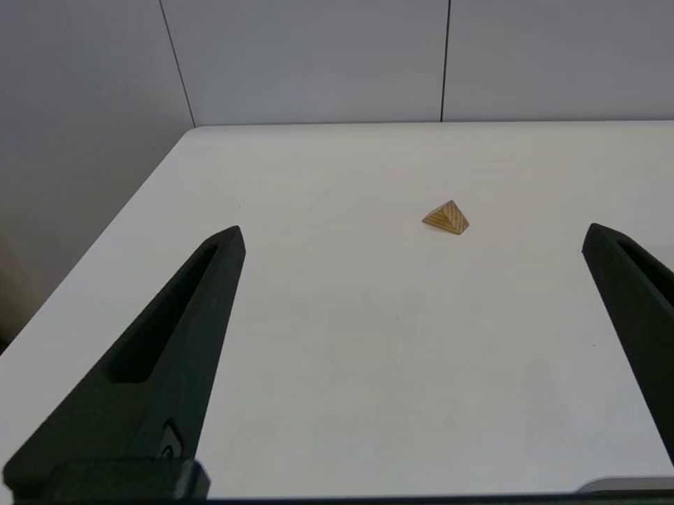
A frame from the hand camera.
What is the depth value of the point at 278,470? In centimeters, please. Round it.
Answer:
Around 29 cm
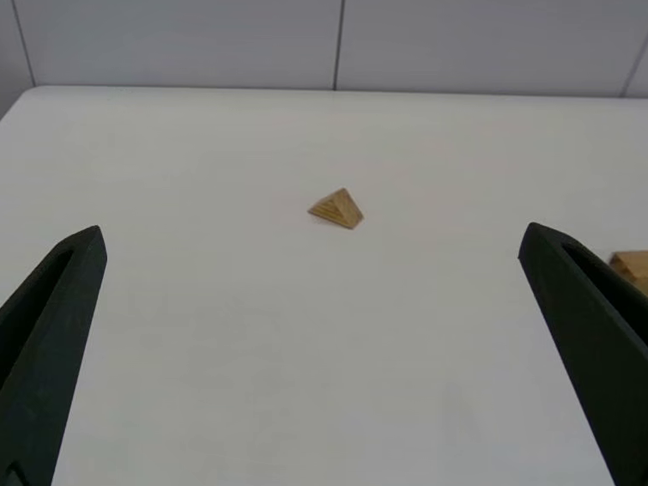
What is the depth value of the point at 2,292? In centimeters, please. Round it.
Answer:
Around 41 cm
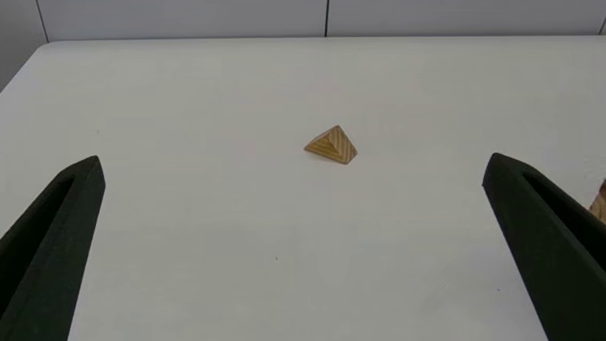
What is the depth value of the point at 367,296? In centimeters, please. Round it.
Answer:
Around 36 cm
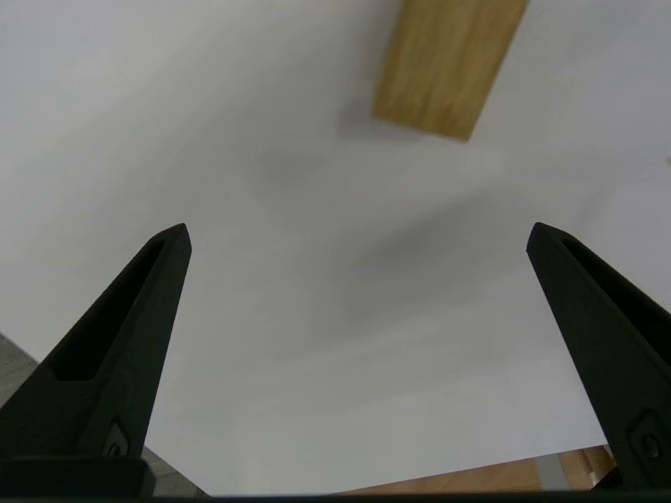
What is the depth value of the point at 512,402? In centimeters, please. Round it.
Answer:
Around 24 cm
